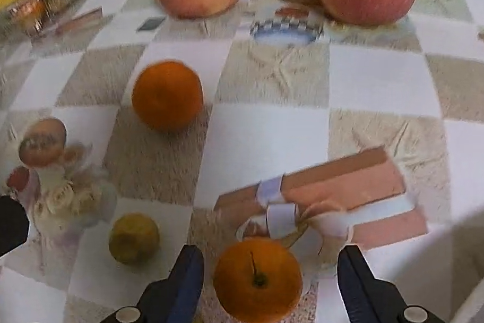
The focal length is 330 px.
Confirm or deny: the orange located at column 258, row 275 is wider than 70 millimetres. no
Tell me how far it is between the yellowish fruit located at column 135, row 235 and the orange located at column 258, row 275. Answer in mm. 63 millimetres
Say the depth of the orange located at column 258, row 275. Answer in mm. 121 millimetres
